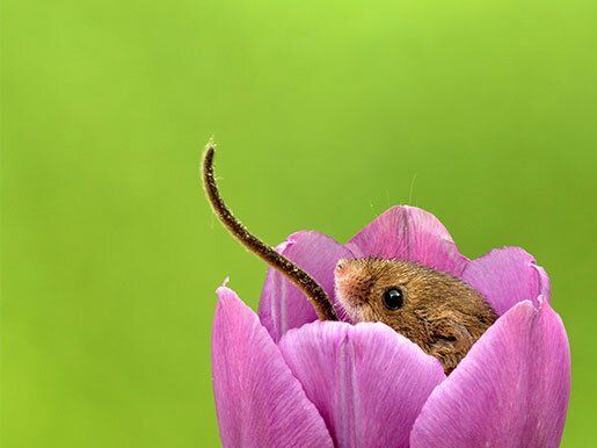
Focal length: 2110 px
Query: The purple tulip seen at (387, 428) — depth? Give it in cm. Digits only.
Result: 27.8
Query: Give me the depth of the harvest mouse seen at (378, 289). Give it in cm. Digits only.
Result: 29.6
Query: From the camera, how far is pixel (363, 358)? Give it in cm. Digits only.
Result: 27.5
Query: How far does the camera sit from pixel (359, 399)? Give it in cm. Digits only.
Result: 27.6
Query: What's the distance from my viewpoint to pixel (529, 320)? Give it in cm. Digits only.
Result: 27.4
